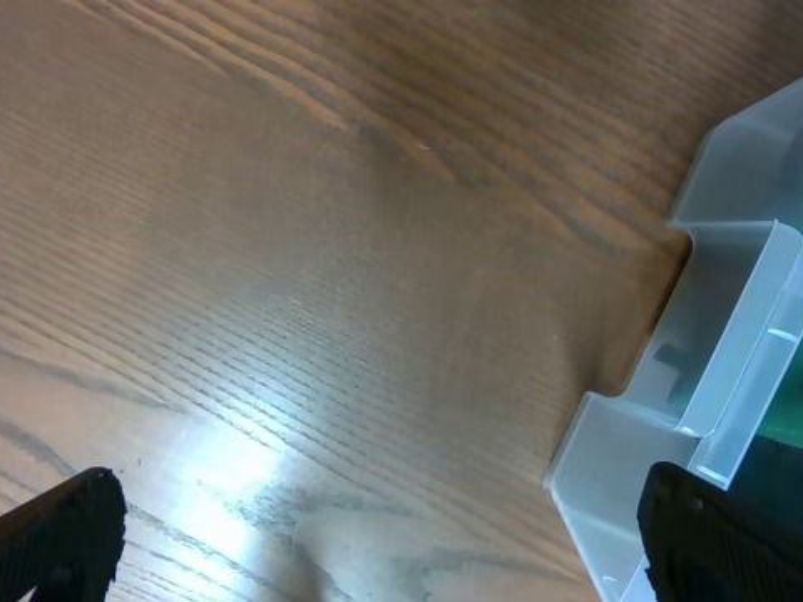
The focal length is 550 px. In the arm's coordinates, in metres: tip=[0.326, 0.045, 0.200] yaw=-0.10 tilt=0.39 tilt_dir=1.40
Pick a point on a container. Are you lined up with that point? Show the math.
Container: pixel (792, 161)
Where the gripper would land: (357, 336)
Offset right in the picture ≈ 0.186 m
Offset up in the picture ≈ 0.087 m
Picture right, in the arm's axes = (cos(yaw), sin(yaw)) = (cos(-0.10), sin(-0.10)) = (0.995, -0.100)
Picture up, in the arm's axes = (-sin(yaw), cos(yaw)) = (0.100, 0.995)
Move = offset right × picture right + offset up × picture up = 0.186 × (0.995, -0.100) + 0.087 × (0.100, 0.995) = (0.194, 0.068) m
Goal = tip + move = (0.326, 0.045) + (0.194, 0.068) = (0.520, 0.113) m
Length of the move = √(0.194² + 0.068²) = 0.206 m
Lined up (within 0.02 m)? 0.206 ≥ 0.02, so no
